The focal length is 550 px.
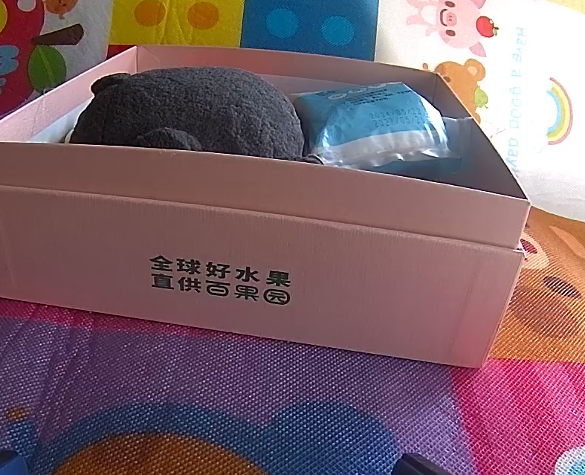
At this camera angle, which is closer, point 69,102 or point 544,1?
point 69,102

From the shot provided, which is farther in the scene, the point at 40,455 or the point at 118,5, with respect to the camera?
the point at 118,5

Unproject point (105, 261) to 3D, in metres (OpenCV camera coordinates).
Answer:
(-0.066, 0.007, 0.188)

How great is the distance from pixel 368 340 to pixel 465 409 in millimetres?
43

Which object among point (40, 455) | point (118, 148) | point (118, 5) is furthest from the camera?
point (118, 5)

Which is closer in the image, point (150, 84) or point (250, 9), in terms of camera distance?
point (150, 84)

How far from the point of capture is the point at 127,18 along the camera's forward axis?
387 mm

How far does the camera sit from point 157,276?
0.620 ft

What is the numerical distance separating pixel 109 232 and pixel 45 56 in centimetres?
27.4

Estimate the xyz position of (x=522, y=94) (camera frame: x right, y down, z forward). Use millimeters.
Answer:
(184, -118, 408)

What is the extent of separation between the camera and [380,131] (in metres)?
0.226

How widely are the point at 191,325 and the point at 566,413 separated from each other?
5.68 inches

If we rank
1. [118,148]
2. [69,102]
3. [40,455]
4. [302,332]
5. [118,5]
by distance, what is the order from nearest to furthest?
[40,455], [118,148], [302,332], [69,102], [118,5]

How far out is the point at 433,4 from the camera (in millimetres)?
403

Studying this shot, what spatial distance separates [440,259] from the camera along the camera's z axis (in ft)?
0.580

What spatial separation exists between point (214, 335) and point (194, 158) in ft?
0.217

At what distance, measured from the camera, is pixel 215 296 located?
19.0 cm

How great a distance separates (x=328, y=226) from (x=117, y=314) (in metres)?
0.087

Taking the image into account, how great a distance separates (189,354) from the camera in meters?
0.187

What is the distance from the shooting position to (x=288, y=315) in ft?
0.628

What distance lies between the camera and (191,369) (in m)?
0.182

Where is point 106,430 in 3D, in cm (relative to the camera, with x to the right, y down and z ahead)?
(-5.6, 5.8, 15.3)

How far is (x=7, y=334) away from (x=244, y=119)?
0.383 feet
